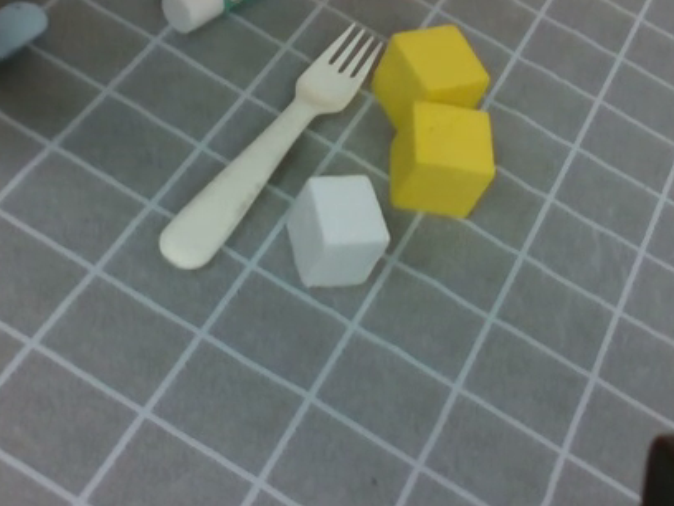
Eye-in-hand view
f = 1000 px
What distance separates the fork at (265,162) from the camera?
16.4 in

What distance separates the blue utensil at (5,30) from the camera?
17.0 in

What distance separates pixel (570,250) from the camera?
17.9 in

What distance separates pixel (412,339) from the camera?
15.9 in

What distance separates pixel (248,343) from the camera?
15.1 in

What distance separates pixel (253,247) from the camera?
16.0 in

